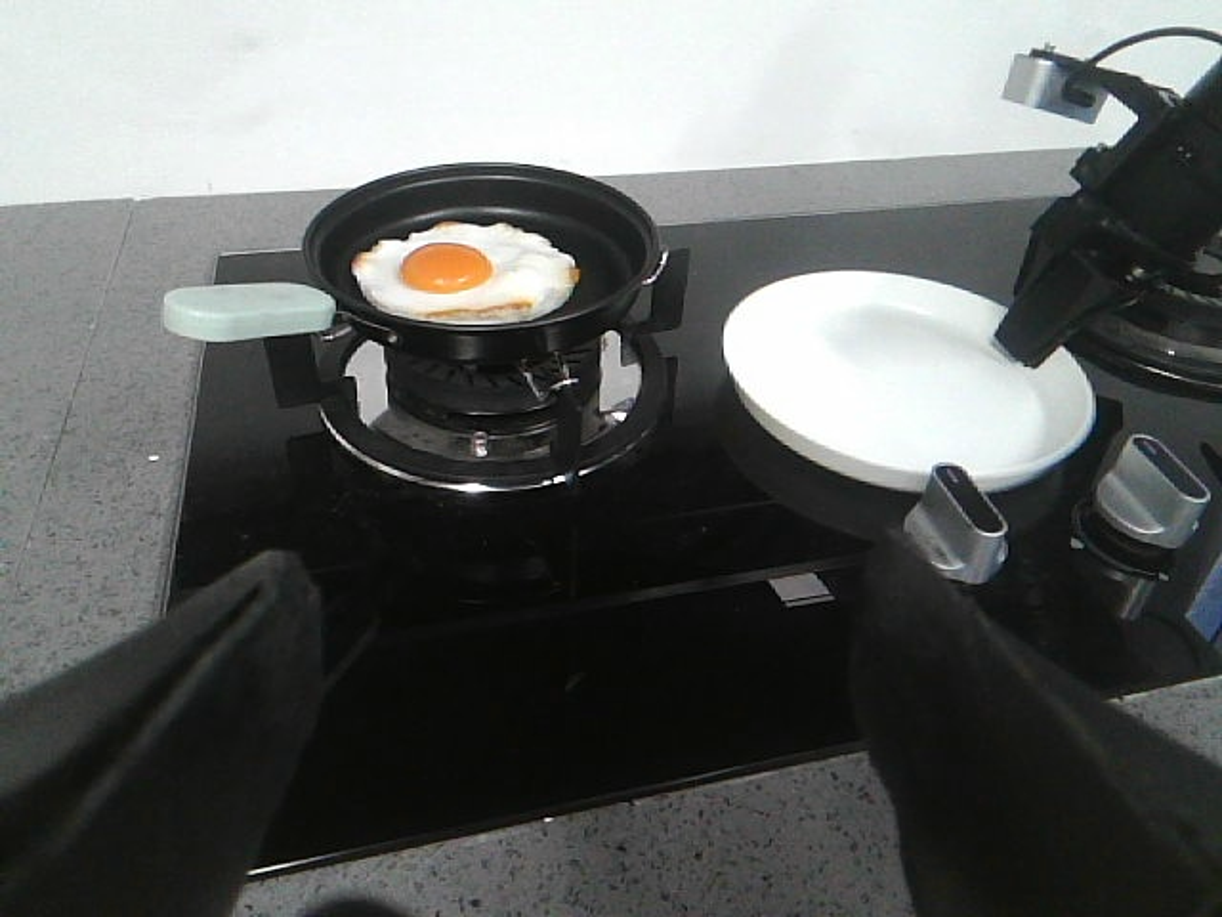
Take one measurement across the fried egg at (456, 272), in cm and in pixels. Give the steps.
Real size ≈ 10.6 cm
Edge pixels: (352, 268), (577, 277)
Size in pixels = √((577 - 352)² + (277 - 268)²) = 225 px
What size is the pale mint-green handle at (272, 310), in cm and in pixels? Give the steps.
Real size ≈ 6.0 cm
Edge pixels: (162, 316), (334, 307)
Size in pixels = √((334 - 162)² + (316 - 307)²) = 172 px
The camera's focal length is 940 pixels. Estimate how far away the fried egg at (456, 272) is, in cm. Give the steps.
Distance = focal length × real size / size in pixels = 940 × 10.6 / 225 = 44.3 cm
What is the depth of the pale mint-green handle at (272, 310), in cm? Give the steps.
Distance = focal length × real size / size in pixels = 940 × 6.0 / 172 = 32.8 cm
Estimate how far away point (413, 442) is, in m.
0.44
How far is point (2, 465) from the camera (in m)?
0.43
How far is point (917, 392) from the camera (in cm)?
49.3
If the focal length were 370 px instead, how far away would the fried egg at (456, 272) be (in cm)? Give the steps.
Distance = focal length × real size / size in pixels = 370 × 10.6 / 225 = 17.4 cm
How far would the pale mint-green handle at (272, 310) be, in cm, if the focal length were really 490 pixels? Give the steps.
Distance = focal length × real size / size in pixels = 490 × 6.0 / 172 = 17.1 cm
